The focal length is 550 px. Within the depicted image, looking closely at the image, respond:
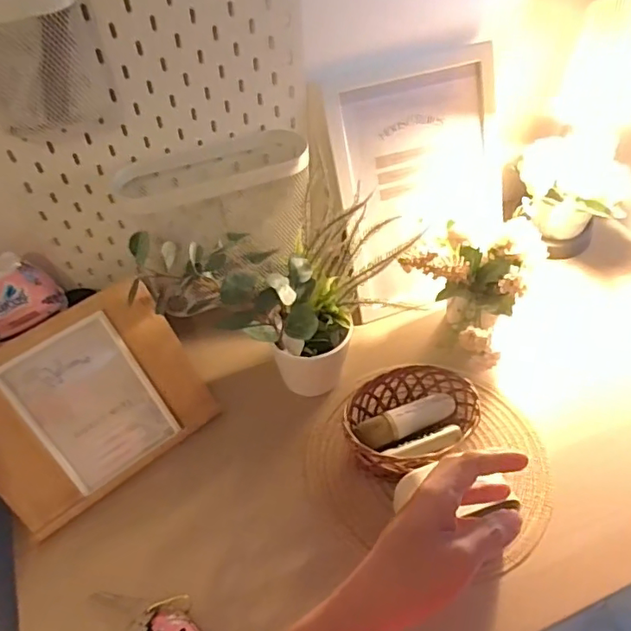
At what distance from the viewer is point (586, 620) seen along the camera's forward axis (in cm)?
104.6

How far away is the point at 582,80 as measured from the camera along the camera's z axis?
734 millimetres

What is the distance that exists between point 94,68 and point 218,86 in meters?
0.13

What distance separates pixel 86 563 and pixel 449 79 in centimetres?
71.9

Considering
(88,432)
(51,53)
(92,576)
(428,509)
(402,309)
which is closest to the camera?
(428,509)

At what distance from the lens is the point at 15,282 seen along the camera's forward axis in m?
0.61

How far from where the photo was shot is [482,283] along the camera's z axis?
2.246 feet

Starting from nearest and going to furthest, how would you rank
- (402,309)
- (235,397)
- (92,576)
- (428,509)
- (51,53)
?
(428,509) < (51,53) < (92,576) < (235,397) < (402,309)

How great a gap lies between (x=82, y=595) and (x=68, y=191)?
44.5cm

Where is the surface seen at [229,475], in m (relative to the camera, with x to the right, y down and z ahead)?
(-0.102, 0.194, 0.642)

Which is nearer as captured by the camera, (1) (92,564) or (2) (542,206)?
(1) (92,564)

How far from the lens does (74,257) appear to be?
2.286 ft

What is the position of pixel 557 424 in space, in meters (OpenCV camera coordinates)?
(0.326, 0.149, 0.720)

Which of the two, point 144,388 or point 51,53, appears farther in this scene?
point 144,388

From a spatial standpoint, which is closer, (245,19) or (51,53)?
(51,53)

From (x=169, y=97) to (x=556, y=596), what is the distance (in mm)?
667

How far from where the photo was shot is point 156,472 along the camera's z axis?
64.8 cm

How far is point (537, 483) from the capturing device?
614mm

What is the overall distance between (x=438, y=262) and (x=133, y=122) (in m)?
0.38

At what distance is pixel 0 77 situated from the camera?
1.711ft

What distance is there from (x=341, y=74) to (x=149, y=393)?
0.44 m

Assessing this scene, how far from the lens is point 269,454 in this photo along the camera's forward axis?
660 millimetres

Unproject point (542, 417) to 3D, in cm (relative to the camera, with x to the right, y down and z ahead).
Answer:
(31.1, 14.1, 73.2)
